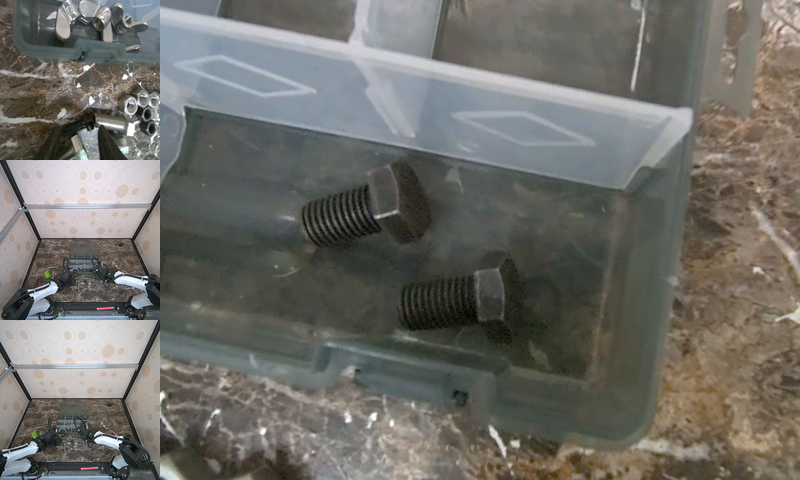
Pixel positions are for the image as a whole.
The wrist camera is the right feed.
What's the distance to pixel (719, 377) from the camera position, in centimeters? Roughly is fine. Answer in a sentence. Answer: From where the picture was taken, pixel (719, 377) is about 14 centimeters away.
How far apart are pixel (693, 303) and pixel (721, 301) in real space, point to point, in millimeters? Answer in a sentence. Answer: From pixel (693, 303) to pixel (721, 301) it is 9 millimeters.
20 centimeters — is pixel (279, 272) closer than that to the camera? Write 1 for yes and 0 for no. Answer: 1
